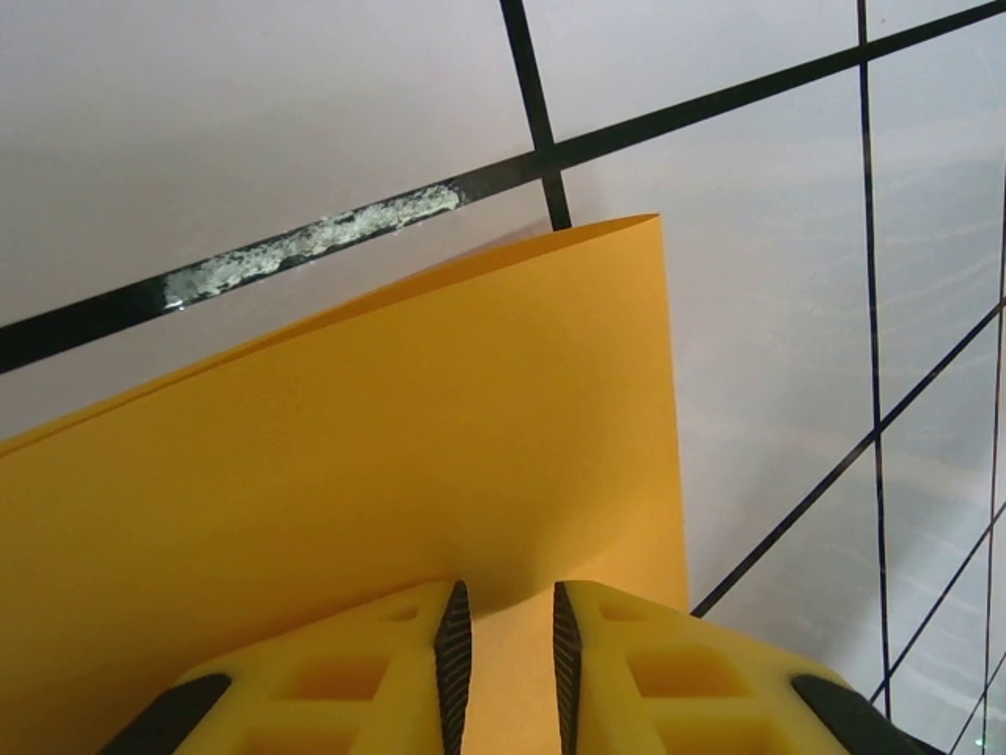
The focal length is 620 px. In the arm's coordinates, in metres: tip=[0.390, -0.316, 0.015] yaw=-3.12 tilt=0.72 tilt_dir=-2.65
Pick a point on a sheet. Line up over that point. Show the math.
Sheet: pixel (395, 442)
Where the gripper would land: (500, 601)
Gap right in the image ~ -0.018 m
Gap up in the image ~ 0.028 m
Image right, in the arm's axes = (cos(yaw), sin(yaw)) = (cos(-3.12), sin(-3.12)) = (-1.000, -0.022)
Image up, in the arm's axes = (-sin(yaw), cos(yaw)) = (0.022, -1.000)
Move = gap right * image right + gap up * image up = -0.018 * (-1.000, -0.022) + 0.028 * (0.022, -1.000) = (0.019, -0.028) m
New position = tip + move = (0.390, -0.316) + (0.019, -0.028) = (0.409, -0.344) m
Distance to move = sqrt(0.019**2 + (-0.028)**2) = 0.034 m
Lined up before moving (within 0.02 m)? 0.034 >= 0.02, so no
